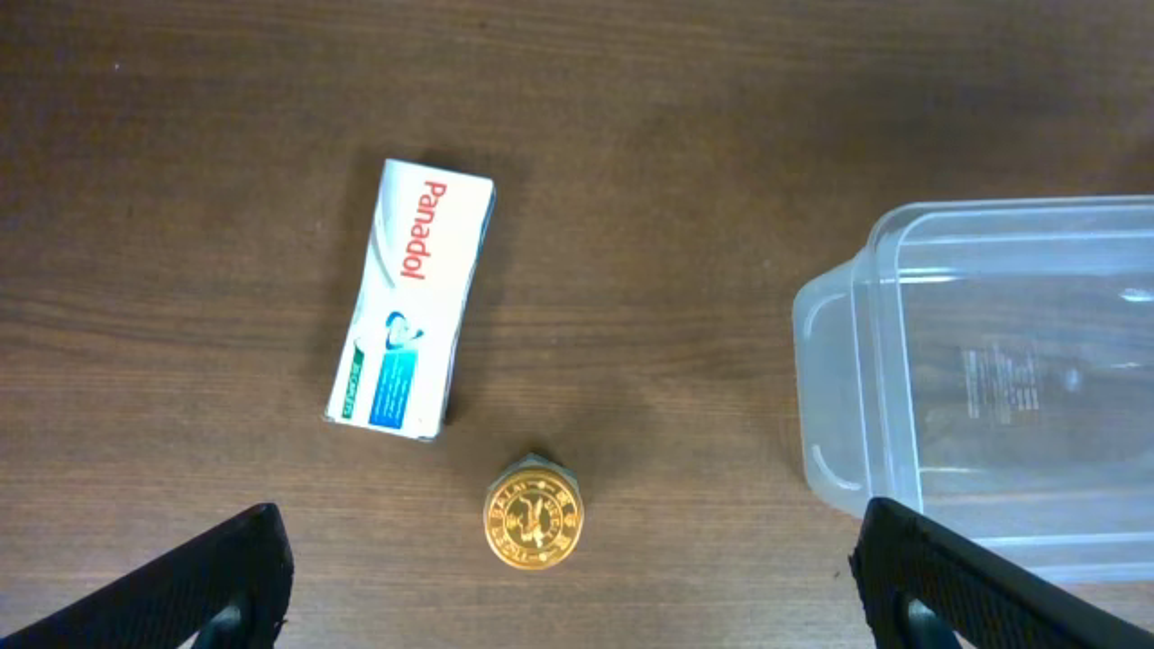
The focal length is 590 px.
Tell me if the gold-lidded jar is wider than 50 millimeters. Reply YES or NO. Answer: NO
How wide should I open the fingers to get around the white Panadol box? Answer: The white Panadol box: about 46 millimeters.
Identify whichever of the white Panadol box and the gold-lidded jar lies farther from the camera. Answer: The white Panadol box.
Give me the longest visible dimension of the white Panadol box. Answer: Best guess, 120 millimeters.
